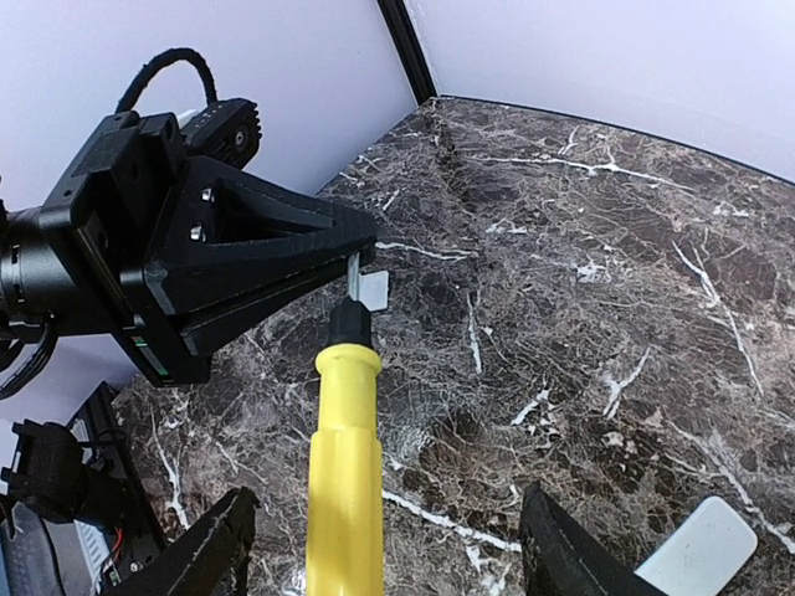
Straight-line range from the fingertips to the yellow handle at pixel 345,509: 1.0 cm.
